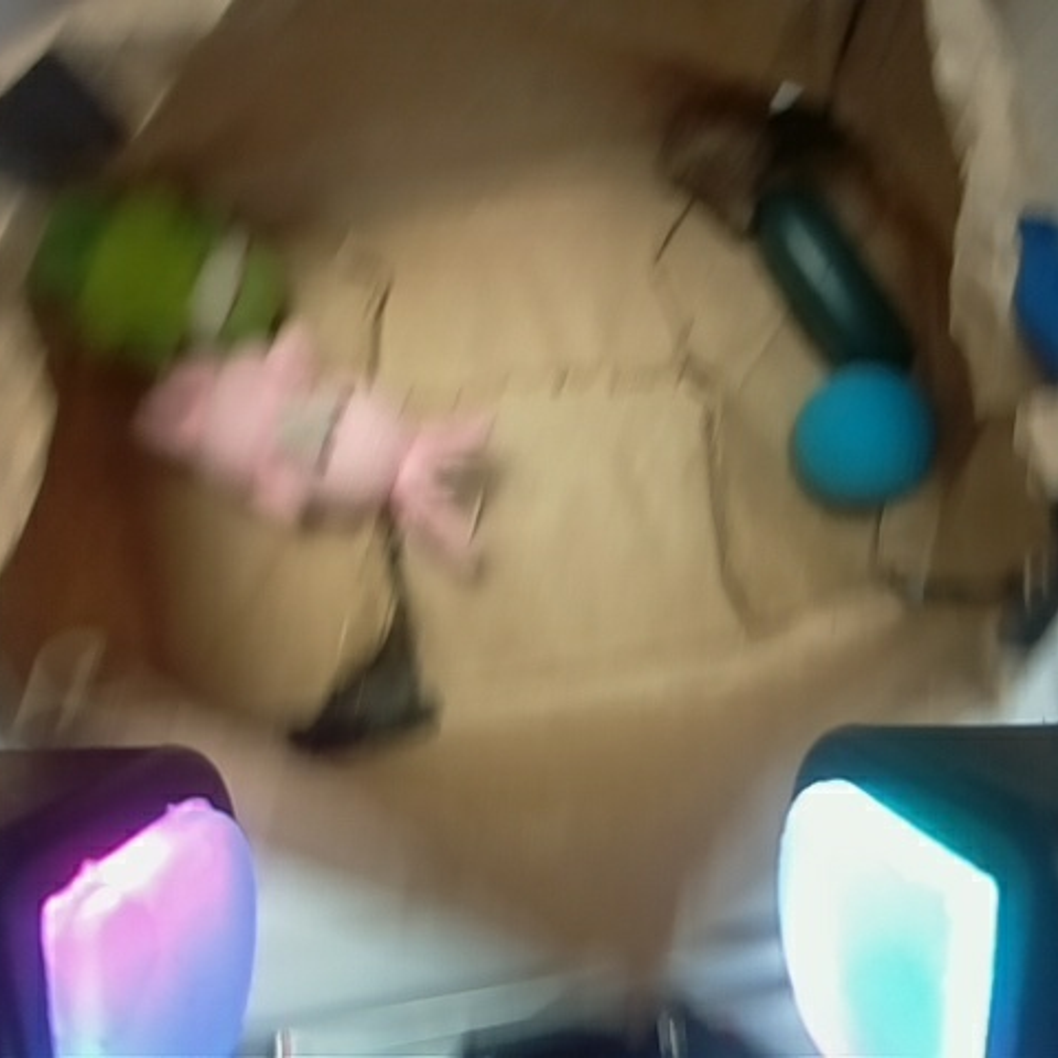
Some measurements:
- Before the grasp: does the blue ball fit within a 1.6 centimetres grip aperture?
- no
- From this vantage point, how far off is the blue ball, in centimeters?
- around 21.1 centimetres
